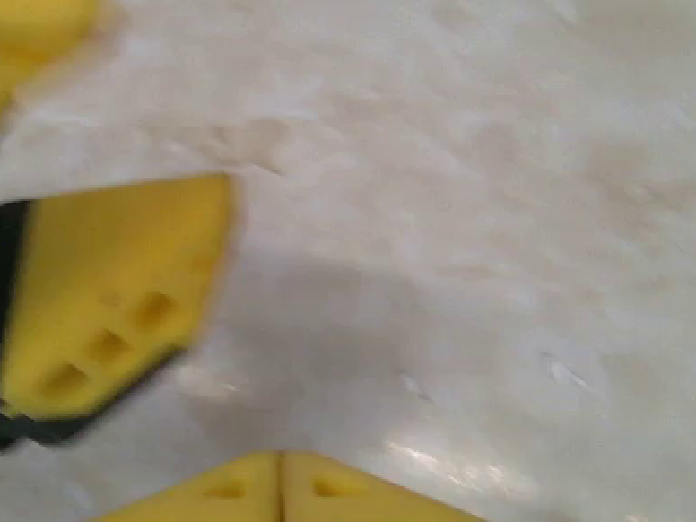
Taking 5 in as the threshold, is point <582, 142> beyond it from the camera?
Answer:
Yes
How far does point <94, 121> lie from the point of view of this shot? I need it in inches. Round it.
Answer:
14 in
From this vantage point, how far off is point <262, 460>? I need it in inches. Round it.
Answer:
3 in
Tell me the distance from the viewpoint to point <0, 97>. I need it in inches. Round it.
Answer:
4 in
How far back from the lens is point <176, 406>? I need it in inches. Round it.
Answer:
11 in
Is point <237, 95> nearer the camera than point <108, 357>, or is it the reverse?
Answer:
Point <108, 357>
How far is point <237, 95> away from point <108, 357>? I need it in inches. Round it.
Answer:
8 in
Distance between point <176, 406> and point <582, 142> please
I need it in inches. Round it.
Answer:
7 in
